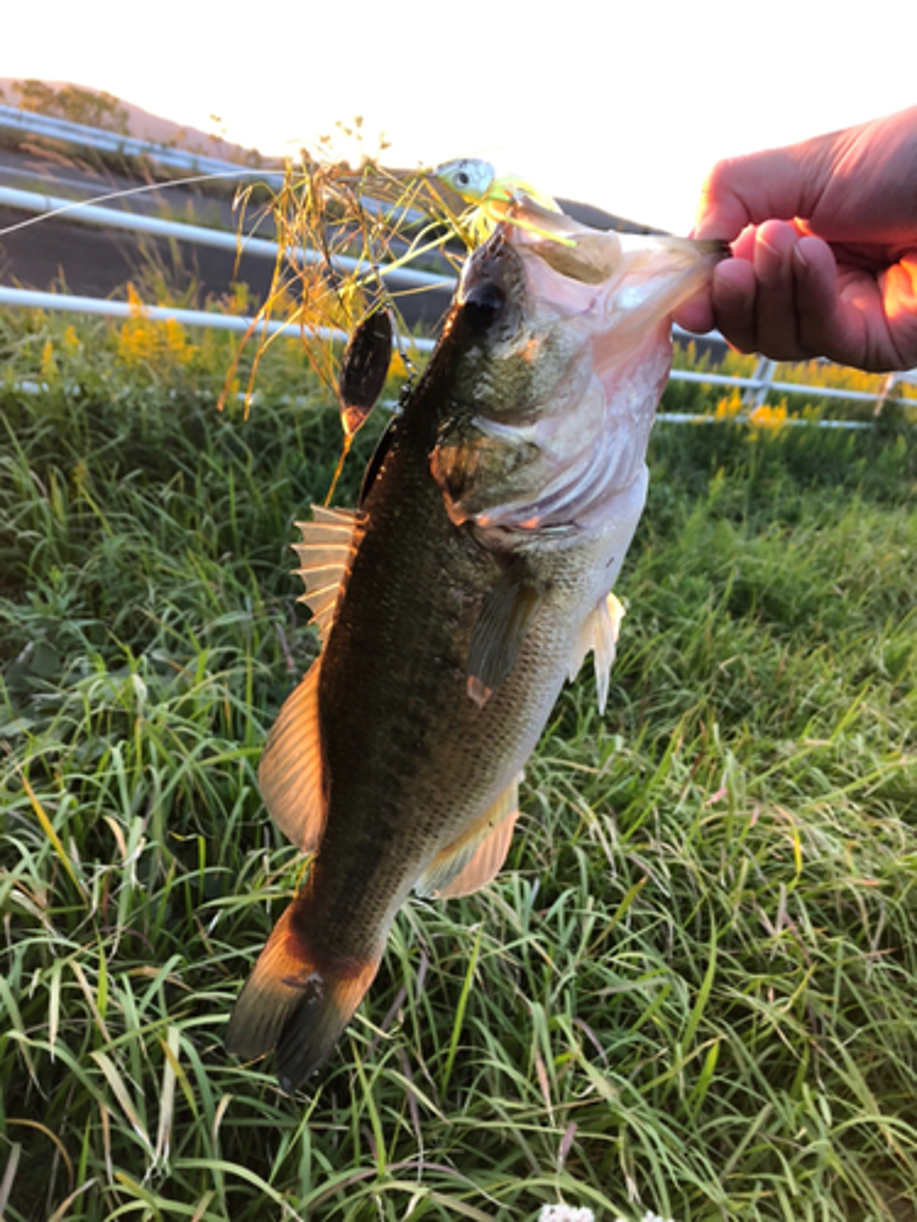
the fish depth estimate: 12.9 in
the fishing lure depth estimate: 11.6 in
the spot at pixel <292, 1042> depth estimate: 14.2 in
